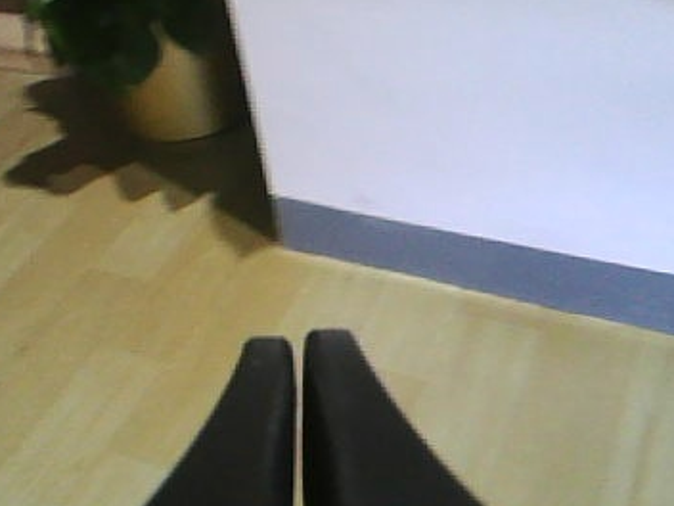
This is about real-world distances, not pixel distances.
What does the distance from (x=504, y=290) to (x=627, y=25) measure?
1.554 ft

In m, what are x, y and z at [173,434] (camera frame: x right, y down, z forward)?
(-0.223, 0.245, 1.315)

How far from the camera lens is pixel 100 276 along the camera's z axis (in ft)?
5.212

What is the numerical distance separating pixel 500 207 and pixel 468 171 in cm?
6.8

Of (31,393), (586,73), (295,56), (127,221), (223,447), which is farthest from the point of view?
(127,221)

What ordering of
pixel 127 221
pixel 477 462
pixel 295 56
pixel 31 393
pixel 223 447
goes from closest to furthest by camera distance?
pixel 223 447 < pixel 477 462 < pixel 295 56 < pixel 31 393 < pixel 127 221

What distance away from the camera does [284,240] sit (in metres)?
1.565

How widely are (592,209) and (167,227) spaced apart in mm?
759

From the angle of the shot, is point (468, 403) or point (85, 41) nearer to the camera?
point (468, 403)

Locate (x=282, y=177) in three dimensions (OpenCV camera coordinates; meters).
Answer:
(-0.084, -0.118, 1.473)

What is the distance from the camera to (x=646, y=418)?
121.8 cm

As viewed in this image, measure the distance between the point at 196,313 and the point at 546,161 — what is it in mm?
595

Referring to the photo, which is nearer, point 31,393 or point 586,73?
point 586,73

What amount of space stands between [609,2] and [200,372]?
758 millimetres

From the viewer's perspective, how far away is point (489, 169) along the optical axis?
4.143ft

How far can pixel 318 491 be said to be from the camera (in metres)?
0.102

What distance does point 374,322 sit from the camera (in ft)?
4.649

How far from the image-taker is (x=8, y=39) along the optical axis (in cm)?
220.5

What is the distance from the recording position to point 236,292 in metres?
1.514

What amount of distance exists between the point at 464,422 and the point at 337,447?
1188 mm

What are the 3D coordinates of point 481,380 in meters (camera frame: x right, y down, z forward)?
(0.192, 0.168, 1.301)

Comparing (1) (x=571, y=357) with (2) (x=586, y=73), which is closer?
(2) (x=586, y=73)

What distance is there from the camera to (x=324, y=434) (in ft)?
0.315
